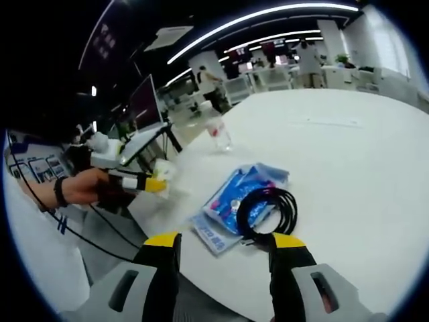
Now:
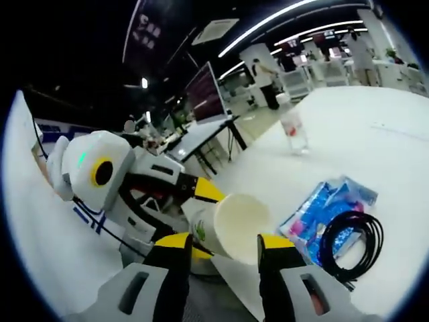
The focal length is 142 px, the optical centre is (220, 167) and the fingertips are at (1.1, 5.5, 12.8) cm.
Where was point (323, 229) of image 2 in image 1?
[238, 204]
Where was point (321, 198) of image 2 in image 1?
[235, 181]
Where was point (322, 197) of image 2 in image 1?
[235, 180]
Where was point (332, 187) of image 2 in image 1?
[245, 171]
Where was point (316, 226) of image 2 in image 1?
[230, 202]
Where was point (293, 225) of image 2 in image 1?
[212, 204]
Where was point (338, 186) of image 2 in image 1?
[248, 169]
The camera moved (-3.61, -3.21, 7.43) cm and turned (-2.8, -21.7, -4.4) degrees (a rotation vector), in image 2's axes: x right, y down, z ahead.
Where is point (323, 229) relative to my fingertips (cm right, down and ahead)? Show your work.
Same point in image 1: (238, 204)
Lens distortion: too large to triangulate
Estimated depth ≈ 16.4 cm
Right of the camera ≈ 16.0 cm
Down from the camera ≈ 9.6 cm
From the fingertips = (right, down, depth) - fingertips = (16.0, 9.6, 16.4) - (1.1, 5.5, 12.8) = (14.9, 4.1, 3.6) cm
Between the fingers? no
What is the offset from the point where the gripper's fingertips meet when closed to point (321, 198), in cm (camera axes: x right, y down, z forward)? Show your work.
Same point in image 1: (235, 181)
Lens distortion: too large to triangulate
Estimated depth ≈ 20.2 cm
Right of the camera ≈ 17.8 cm
Down from the camera ≈ 5.6 cm
From the fingertips = (right, down, depth) - fingertips = (17.8, 5.6, 20.2) - (1.1, 5.5, 12.8) = (16.7, 0.1, 7.4) cm
Between the fingers? no
